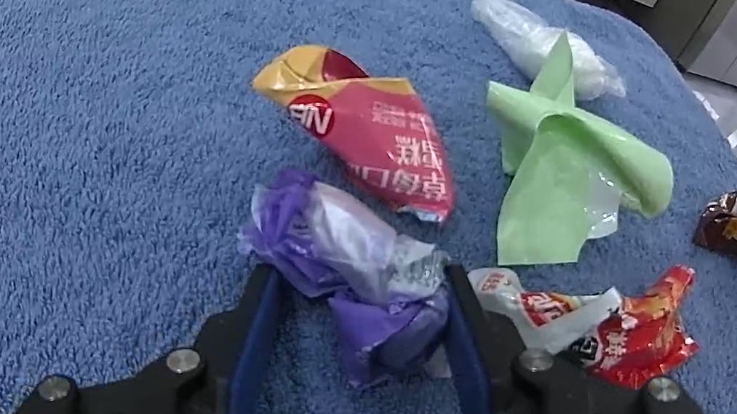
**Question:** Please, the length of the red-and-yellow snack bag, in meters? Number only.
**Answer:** 0.074

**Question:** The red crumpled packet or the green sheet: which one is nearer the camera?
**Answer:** red crumpled packet

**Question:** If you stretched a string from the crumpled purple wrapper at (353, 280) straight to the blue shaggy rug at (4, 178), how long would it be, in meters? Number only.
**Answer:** 0.127

